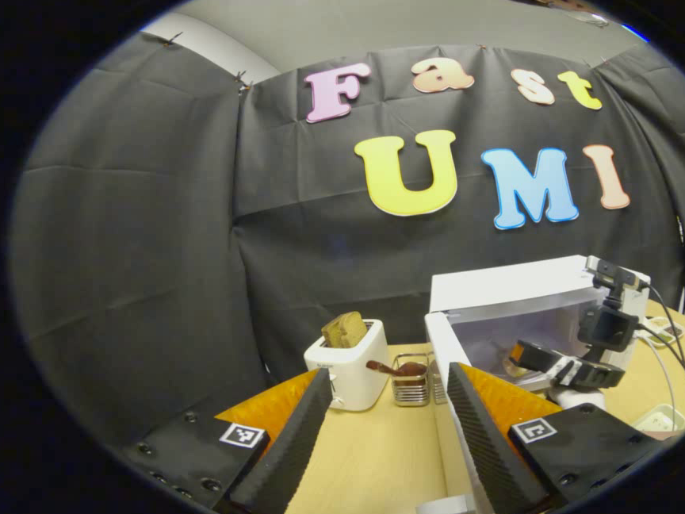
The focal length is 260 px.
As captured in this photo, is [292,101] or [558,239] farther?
[292,101]

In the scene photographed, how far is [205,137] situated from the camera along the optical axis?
0.758 metres

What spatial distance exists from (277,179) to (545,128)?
3.512 feet

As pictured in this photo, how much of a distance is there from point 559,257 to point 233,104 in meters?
1.520

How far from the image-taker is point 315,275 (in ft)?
2.720

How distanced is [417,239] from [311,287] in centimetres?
38.6

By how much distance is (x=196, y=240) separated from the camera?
71.3 centimetres

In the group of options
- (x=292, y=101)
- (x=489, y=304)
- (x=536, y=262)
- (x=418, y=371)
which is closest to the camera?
(x=489, y=304)

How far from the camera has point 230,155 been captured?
2.801 ft

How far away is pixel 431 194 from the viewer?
761 millimetres

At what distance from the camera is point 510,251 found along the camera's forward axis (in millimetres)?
697

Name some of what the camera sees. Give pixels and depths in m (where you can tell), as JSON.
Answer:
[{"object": "white toaster", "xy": [350, 376], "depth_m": 0.440}, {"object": "white microwave", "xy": [511, 293], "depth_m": 0.359}, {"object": "wooden table", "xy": [376, 459]}, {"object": "white power strip", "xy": [658, 421]}, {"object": "small wire basket", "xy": [411, 384]}]

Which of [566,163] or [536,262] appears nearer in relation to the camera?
[536,262]

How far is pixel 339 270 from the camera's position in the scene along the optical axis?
2.671 ft

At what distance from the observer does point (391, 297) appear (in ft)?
2.570

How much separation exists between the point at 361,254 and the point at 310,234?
186mm

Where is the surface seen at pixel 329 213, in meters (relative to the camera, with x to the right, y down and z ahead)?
(-0.045, -0.160, 0.821)

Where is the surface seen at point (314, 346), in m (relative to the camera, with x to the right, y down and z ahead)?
(-0.066, 0.216, 0.514)
